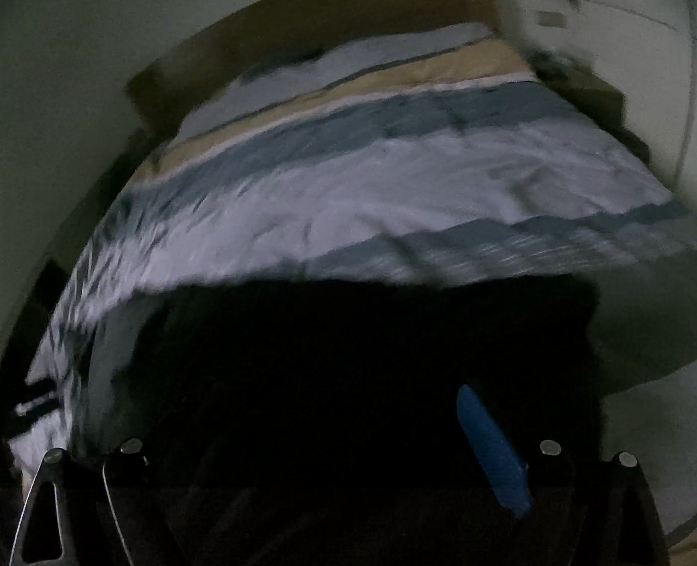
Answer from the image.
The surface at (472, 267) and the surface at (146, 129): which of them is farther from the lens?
the surface at (146, 129)
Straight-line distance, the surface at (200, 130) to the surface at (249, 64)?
40.7 centimeters
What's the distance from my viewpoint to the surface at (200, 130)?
113.8 centimeters
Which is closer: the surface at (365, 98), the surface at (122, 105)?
the surface at (365, 98)
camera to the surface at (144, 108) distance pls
127.1 centimeters
